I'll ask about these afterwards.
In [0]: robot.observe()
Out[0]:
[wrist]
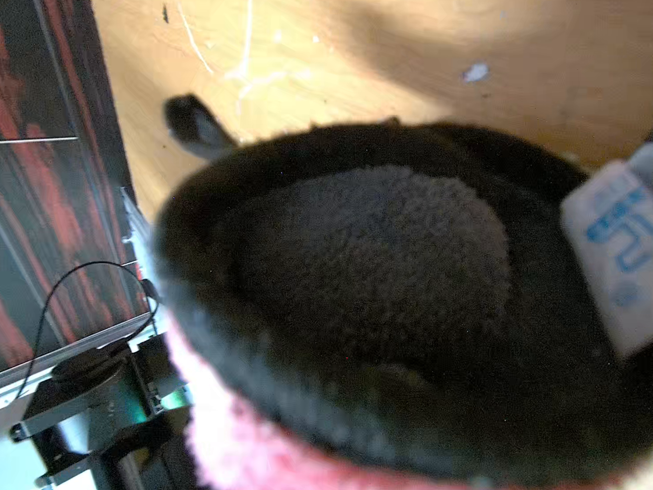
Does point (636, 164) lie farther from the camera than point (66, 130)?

no

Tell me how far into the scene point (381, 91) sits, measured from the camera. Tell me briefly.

Around 10.6 cm.

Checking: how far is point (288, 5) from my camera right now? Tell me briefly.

Depth: 13.1 cm.

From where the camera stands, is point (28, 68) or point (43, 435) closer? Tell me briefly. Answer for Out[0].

That would be point (43, 435).

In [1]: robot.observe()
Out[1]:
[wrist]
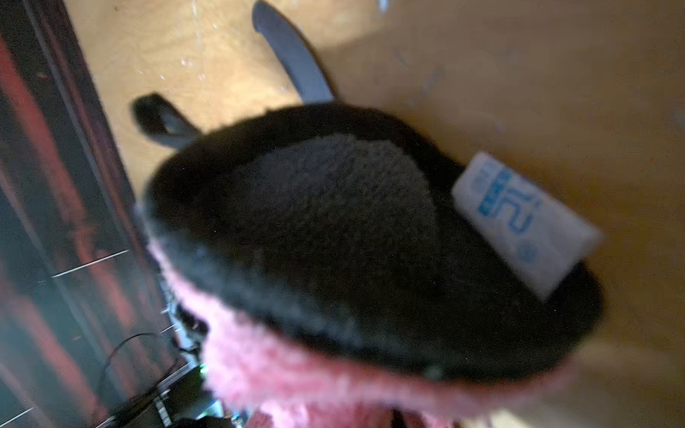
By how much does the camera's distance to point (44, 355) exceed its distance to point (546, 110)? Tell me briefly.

Point (44, 355) is farther by 44.6 cm.

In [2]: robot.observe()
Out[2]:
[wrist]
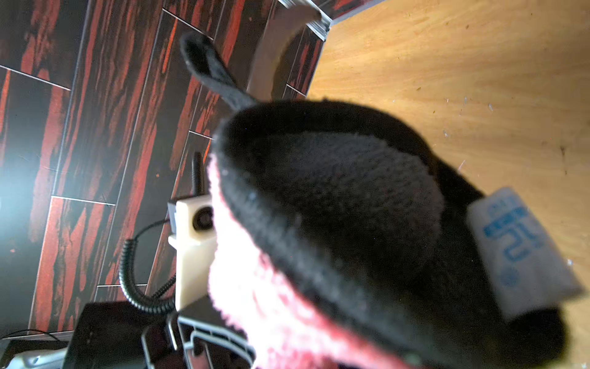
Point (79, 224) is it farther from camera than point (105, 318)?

yes

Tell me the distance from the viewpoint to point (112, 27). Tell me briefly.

I'd say 43.7 cm.

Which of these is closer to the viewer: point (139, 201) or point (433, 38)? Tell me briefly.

The closer one is point (433, 38).

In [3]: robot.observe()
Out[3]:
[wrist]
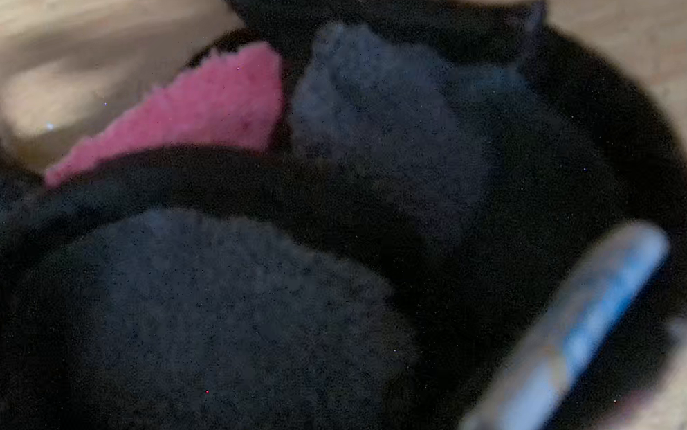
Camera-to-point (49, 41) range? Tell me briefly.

About 10.6 cm.

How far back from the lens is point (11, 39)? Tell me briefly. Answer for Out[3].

Around 10.4 cm.

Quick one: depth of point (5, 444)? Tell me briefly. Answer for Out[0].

26.0 cm or so.

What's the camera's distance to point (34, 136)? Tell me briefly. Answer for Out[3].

10.8 cm from the camera.

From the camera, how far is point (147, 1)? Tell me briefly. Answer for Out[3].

Around 10.7 cm.

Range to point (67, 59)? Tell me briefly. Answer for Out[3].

Close to 10.7 cm.

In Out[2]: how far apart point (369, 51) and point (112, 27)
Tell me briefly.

Estimated: 54.9 cm.

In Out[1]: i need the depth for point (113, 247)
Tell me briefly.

Looks like 54.5 cm.

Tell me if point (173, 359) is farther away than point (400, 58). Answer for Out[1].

yes

